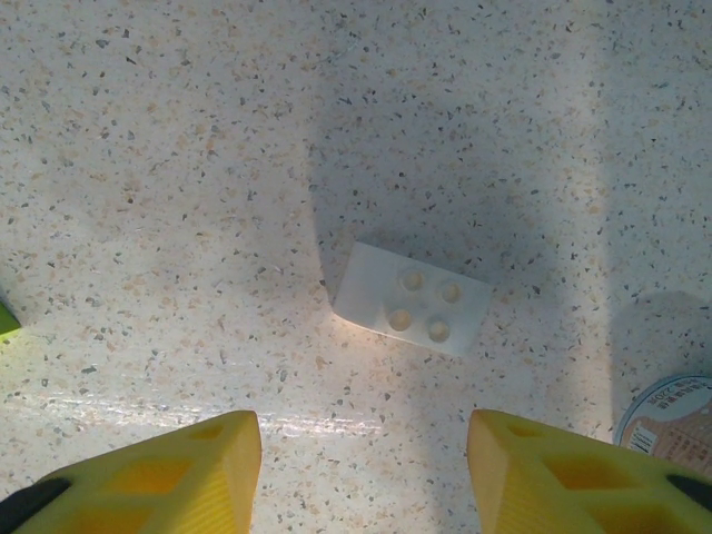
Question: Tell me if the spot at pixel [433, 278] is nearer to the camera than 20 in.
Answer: yep

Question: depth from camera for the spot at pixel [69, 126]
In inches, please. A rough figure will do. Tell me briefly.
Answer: Approximately 7 in.

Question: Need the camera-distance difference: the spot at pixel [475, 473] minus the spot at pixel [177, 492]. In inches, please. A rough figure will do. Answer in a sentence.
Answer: That's about 1 in.

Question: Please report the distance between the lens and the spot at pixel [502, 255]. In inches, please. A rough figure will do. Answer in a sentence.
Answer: That's 8 in.

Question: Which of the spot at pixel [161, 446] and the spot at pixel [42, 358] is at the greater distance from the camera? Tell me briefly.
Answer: Farther: the spot at pixel [42, 358]

